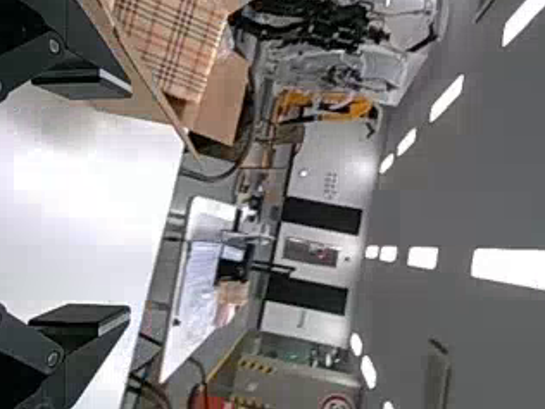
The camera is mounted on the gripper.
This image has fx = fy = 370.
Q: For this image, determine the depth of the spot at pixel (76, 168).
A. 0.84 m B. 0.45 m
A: B
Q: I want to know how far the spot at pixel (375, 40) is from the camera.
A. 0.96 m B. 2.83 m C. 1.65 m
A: B
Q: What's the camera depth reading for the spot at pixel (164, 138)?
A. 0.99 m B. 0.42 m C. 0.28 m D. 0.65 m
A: D
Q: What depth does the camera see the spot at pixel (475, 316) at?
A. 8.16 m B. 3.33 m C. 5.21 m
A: B
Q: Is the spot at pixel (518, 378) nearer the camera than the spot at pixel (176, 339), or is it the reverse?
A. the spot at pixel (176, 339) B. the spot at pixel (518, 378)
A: A
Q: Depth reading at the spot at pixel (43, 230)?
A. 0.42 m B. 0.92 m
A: A
